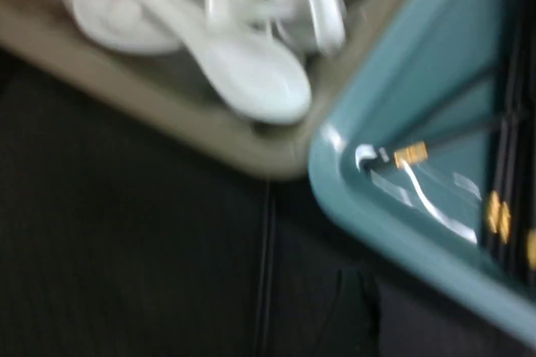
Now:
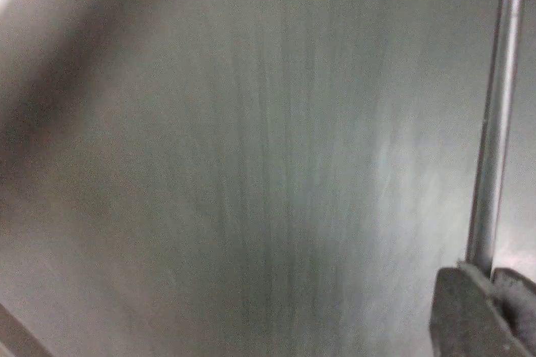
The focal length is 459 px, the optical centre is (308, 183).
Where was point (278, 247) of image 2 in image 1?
out of view
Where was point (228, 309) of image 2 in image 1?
out of view
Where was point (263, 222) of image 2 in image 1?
out of view
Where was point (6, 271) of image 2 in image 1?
out of view
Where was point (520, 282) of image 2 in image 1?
on the gripper
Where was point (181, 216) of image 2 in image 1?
out of view
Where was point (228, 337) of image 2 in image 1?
out of view
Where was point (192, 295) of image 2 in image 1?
out of view
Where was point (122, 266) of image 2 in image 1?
out of view
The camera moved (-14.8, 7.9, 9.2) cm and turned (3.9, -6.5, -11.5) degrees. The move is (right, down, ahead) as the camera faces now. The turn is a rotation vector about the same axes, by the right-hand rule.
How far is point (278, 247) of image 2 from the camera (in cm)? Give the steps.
In image 1: out of view, so can't triangulate
Depth ≈ 20.8 cm
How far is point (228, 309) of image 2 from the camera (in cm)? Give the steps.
In image 1: out of view, so can't triangulate
Depth ≈ 20.9 cm
